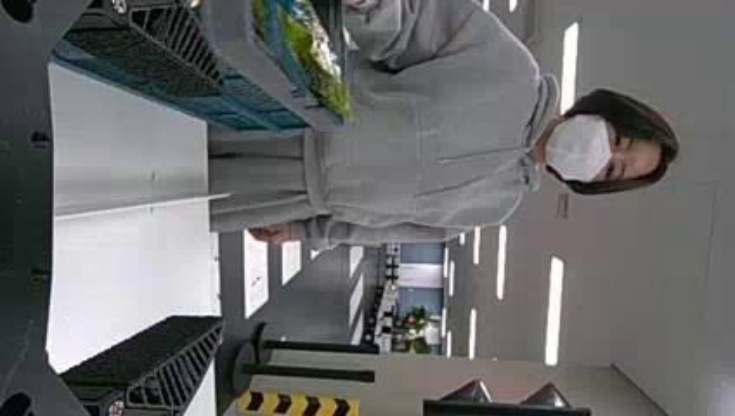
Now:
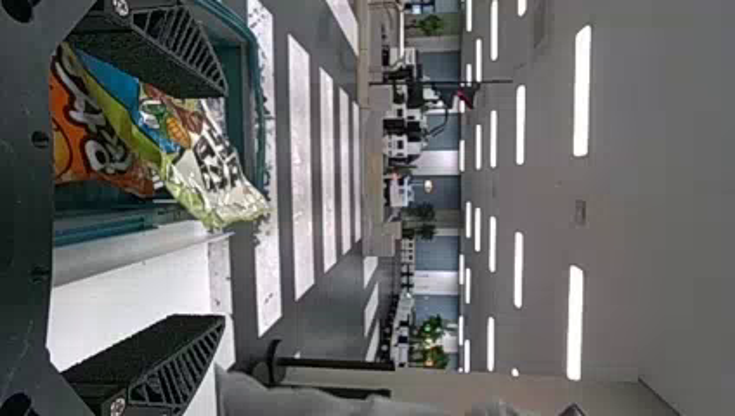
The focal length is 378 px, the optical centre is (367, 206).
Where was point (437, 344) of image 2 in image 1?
[420, 335]
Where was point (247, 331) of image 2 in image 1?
[233, 313]
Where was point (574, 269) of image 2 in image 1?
[555, 261]
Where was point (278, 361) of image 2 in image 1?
[264, 344]
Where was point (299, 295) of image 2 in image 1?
[285, 280]
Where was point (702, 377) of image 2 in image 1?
[670, 360]
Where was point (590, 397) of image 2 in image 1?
[566, 381]
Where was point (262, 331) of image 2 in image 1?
[249, 313]
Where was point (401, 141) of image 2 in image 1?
hidden
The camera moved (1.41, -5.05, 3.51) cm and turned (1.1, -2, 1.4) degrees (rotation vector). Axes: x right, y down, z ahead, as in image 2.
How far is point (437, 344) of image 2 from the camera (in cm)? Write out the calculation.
In image 1: (420, 335)
Lens distortion: small
With the camera's turn undone = (420, 335) rotated by (-1.1, 2, -1.4) degrees = (437, 342)
Shift in y = 342 − 344 = -2 px, too small to triangulate
Depth by eye ≈ 1042.6 cm
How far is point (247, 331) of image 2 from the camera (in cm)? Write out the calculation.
In image 1: (233, 313)
Lens distortion: small
With the camera's turn undone = (233, 313) rotated by (-1.1, 2, -1.4) degrees = (250, 323)
Shift in y = 323 − 331 = -8 px, too small to triangulate
Depth by eye ≈ 234.4 cm
